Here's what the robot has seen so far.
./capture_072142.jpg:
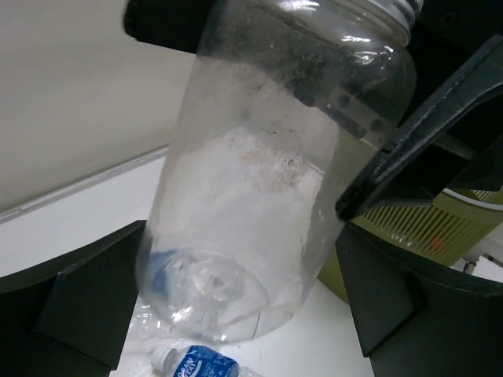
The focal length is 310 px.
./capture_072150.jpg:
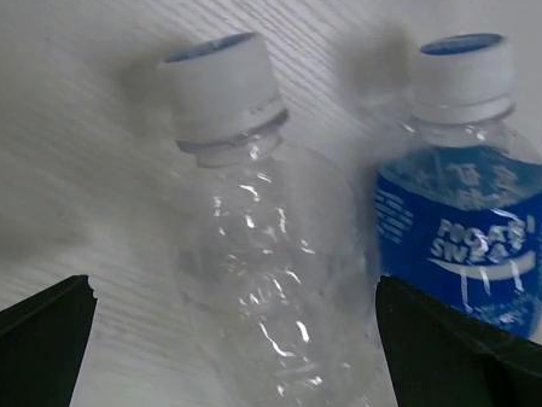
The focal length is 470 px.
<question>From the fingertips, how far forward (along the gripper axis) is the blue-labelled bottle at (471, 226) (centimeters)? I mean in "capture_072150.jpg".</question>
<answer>1.5 cm.</answer>
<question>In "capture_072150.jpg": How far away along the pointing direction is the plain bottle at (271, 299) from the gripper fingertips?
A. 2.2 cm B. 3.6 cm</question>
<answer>A</answer>
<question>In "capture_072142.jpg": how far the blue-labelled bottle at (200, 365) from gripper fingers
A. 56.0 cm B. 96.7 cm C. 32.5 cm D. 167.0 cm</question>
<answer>C</answer>
